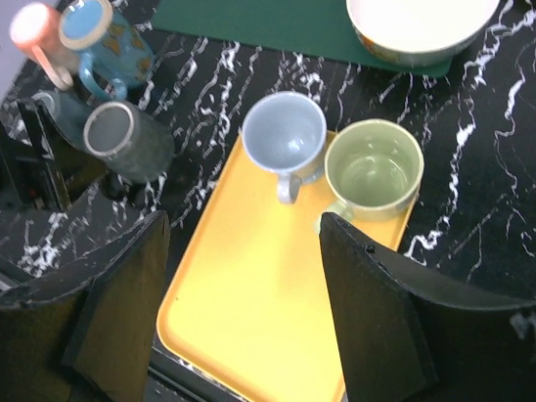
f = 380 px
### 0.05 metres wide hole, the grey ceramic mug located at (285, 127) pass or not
no

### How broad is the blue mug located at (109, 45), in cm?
9.1 centimetres

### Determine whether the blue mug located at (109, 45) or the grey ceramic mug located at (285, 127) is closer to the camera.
the grey ceramic mug

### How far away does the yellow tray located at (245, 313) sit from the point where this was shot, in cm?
43.1 centimetres

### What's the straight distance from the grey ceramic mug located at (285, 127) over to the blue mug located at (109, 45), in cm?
26.7 centimetres

